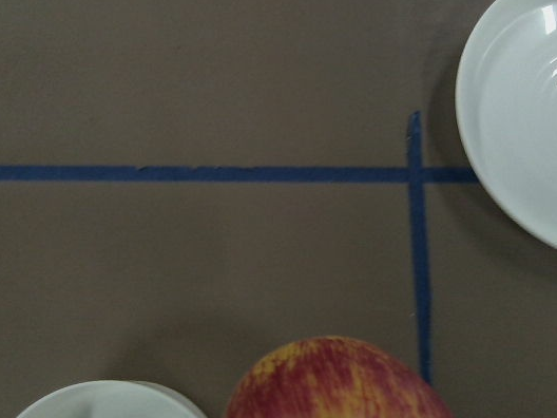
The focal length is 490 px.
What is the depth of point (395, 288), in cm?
29.1
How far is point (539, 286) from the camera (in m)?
0.29
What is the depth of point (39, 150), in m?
0.30
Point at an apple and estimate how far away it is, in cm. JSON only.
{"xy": [327, 398], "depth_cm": 14.5}
